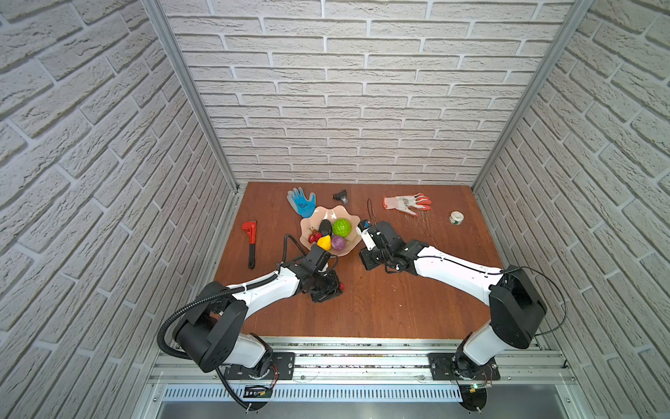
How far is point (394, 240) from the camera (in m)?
0.680
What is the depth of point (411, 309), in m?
0.873
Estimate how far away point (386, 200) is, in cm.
118.8
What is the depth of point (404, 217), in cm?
113.8
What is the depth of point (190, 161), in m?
0.914
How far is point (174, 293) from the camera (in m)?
0.835
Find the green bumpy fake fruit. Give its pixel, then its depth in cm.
(342, 227), 99.4 cm
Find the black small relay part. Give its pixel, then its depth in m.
(342, 196), 1.187 m
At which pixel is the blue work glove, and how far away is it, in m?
(304, 207), 1.144 m
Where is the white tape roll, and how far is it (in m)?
(456, 217), 1.105 m
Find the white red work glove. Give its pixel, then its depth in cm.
(408, 204), 117.7 cm
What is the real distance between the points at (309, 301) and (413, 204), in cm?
63.9
